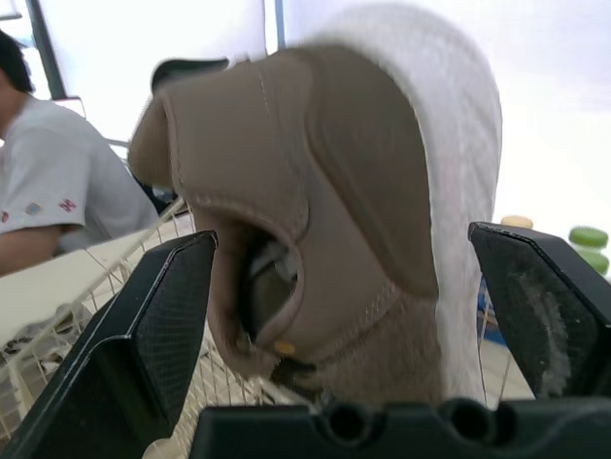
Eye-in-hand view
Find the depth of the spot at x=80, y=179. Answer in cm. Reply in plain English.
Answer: The spot at x=80, y=179 lies at roughly 80.6 cm from the camera.
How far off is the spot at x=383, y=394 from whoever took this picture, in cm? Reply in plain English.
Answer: In this image, the depth of the spot at x=383, y=394 is roughly 10.3 cm.
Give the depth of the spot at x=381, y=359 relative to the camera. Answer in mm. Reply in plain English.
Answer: The spot at x=381, y=359 sits 102 mm from the camera.
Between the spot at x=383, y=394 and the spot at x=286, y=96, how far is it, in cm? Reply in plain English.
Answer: Going straight from the spot at x=286, y=96 to the spot at x=383, y=394 covers 8.5 cm.
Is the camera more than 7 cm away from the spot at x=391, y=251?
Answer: yep
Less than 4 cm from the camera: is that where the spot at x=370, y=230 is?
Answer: nope
